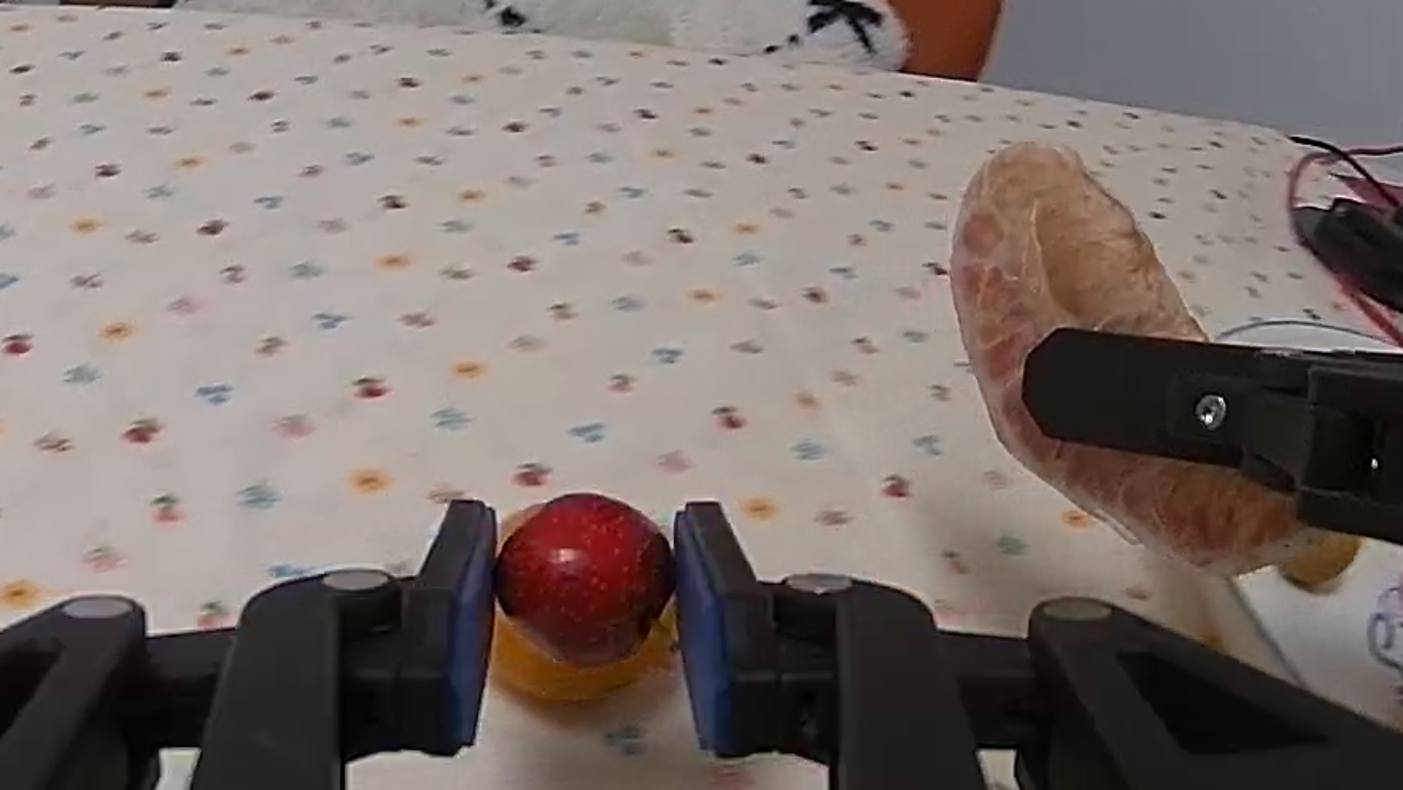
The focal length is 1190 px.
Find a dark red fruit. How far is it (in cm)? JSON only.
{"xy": [582, 568], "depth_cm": 13.8}
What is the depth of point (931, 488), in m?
0.284
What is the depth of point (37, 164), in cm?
33.4
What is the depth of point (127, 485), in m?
0.235
